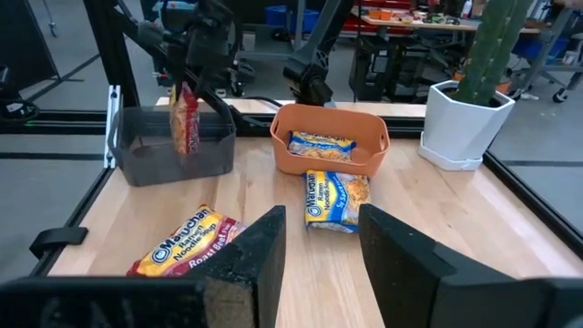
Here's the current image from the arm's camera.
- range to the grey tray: 461 millimetres
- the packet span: 112 millimetres
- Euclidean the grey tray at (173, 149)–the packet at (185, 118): 52 millimetres
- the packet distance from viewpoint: 459 millimetres
